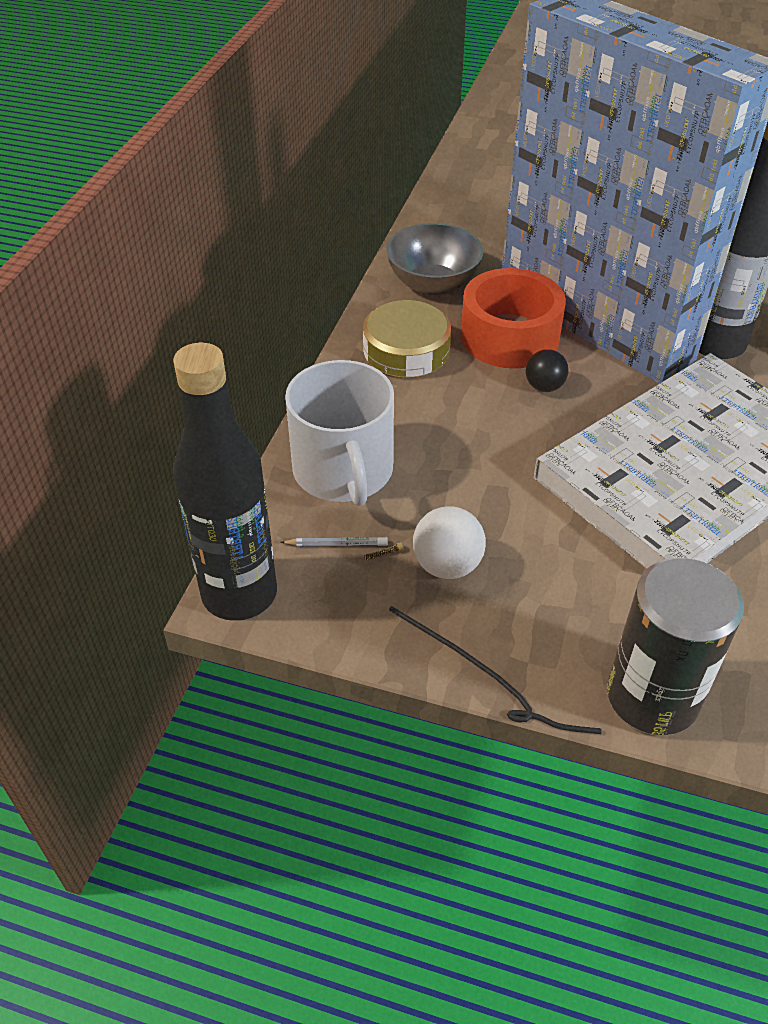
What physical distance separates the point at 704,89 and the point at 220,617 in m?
0.547

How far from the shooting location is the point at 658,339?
0.915 meters

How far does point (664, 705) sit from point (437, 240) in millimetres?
602

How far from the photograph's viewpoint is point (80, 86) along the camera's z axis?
114.18 inches

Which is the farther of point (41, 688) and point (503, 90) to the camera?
point (503, 90)

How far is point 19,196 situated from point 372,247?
3.520 feet

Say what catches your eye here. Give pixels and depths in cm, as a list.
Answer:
- ball (547, 370): 90.5 cm
- bolt (385, 551): 79.4 cm

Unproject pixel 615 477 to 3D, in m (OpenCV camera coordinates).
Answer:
(0.193, -0.029, 0.824)

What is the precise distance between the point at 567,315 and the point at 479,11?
271.9 centimetres

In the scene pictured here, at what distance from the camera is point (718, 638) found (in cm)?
60.2

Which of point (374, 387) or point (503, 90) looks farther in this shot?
point (503, 90)

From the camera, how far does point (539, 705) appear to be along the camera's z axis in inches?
27.77

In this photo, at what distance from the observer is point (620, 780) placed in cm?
141.3

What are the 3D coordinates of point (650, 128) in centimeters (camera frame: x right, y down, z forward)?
(21.8, -31.3, 80.6)

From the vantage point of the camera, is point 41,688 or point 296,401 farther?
point 41,688

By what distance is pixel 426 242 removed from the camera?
1067mm

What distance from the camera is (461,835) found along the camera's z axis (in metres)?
1.358

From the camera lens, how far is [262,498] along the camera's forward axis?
0.688 meters
